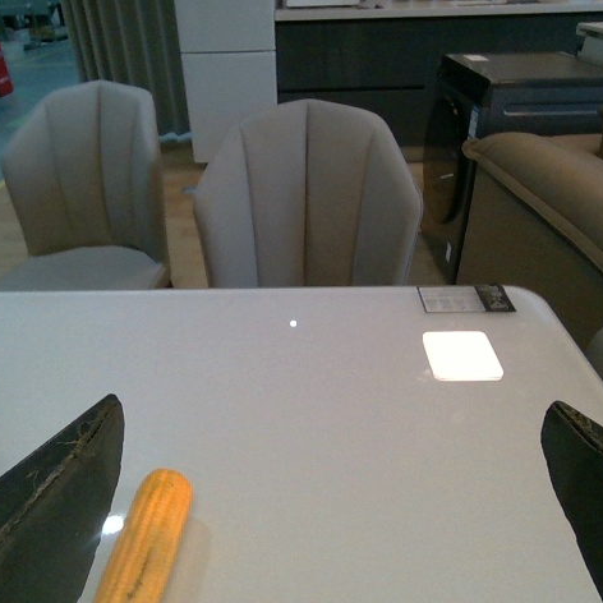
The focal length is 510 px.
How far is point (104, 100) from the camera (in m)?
1.293
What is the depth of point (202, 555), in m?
0.430
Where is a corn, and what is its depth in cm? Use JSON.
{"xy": [143, 539], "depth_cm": 40.0}
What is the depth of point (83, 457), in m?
0.082
